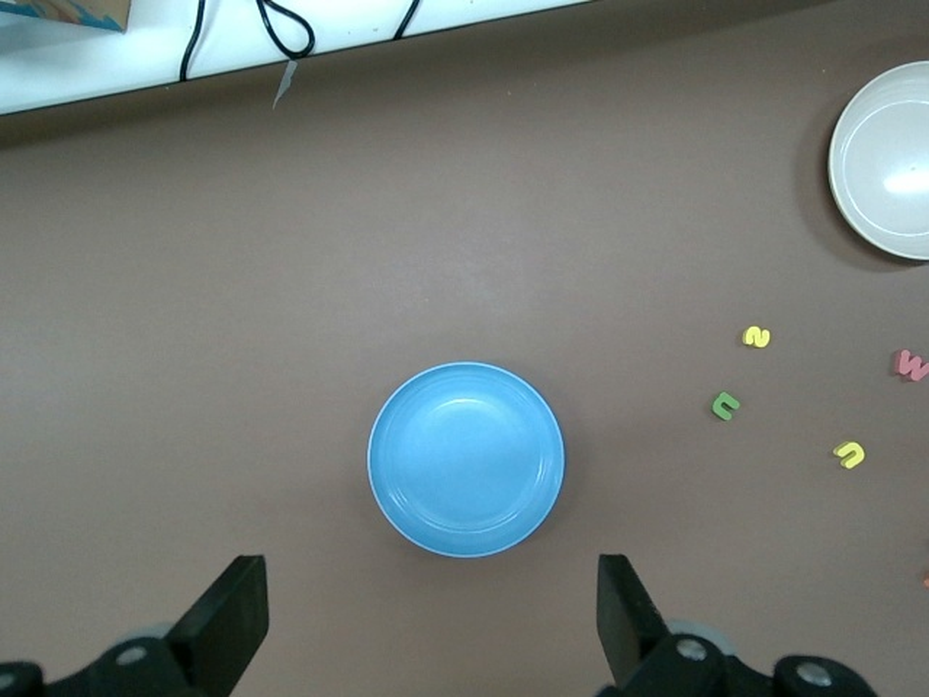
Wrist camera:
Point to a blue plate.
<465, 459>

